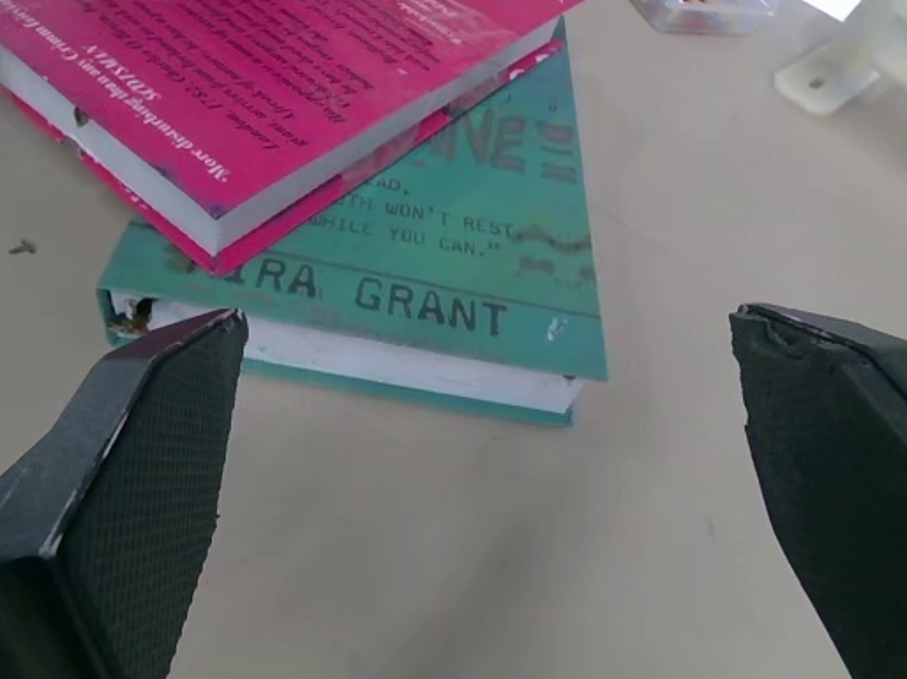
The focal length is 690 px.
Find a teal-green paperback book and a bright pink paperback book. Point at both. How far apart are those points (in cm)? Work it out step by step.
Teal-green paperback book: at (452, 260), depth ≈ 23.8 cm
Bright pink paperback book: at (249, 46), depth ≈ 24.5 cm
Offset across the image ≈ 10.5 cm
Depth offset = 24.5 - 23.8 = 0.7 cm
Straight-line distance = √(offset across the image² + depth offset²) = √(10.5² + 0.7²) = 10.5 cm
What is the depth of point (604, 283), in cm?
28.4
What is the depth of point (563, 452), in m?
0.23
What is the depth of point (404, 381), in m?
0.23
